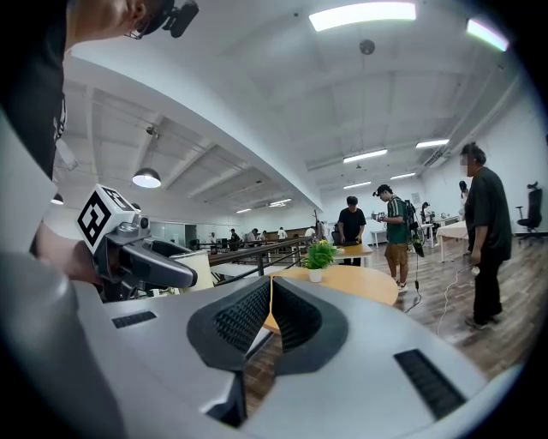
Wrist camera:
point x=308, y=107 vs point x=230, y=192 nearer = point x=308, y=107
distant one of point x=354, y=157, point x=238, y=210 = point x=238, y=210
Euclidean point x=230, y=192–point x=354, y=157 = 4.9 m
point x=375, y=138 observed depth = 2.9 m
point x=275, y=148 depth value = 2.3 m
